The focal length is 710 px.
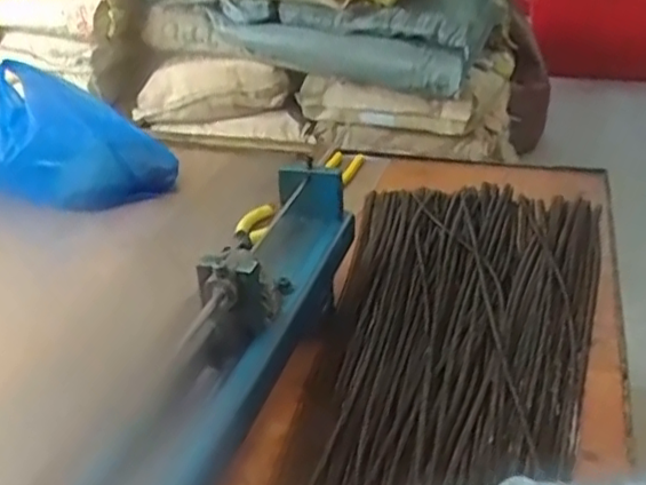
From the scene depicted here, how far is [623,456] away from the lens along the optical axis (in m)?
0.630

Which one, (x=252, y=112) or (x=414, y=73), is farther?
(x=252, y=112)

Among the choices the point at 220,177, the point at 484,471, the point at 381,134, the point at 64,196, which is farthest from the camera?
the point at 381,134

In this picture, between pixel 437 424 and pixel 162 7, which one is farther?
pixel 162 7

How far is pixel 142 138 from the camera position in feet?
3.405

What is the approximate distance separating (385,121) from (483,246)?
0.924 m

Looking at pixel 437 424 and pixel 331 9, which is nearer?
pixel 437 424

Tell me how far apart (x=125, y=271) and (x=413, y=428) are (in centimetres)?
56.3

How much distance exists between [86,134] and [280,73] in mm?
781

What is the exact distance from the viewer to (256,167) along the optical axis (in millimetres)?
1133

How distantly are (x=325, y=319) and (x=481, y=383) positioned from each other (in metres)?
0.166

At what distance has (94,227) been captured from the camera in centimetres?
100.0

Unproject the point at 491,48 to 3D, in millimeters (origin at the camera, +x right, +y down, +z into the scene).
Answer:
(421, -486, 1811)

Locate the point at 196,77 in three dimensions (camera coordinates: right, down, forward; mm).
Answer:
(-314, -409, 1753)

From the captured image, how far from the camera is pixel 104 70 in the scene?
1.837 meters

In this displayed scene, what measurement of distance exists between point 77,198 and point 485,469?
2.232ft

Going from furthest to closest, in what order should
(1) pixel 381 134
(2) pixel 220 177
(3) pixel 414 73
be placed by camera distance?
(1) pixel 381 134, (3) pixel 414 73, (2) pixel 220 177

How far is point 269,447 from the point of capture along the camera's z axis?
0.616 m

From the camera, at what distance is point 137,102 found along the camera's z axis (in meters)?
1.829

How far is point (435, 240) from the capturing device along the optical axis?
2.840 feet

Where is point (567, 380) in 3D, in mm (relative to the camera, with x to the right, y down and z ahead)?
(224, 126, 664)

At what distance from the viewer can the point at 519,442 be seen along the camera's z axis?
589 millimetres

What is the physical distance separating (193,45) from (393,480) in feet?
4.698
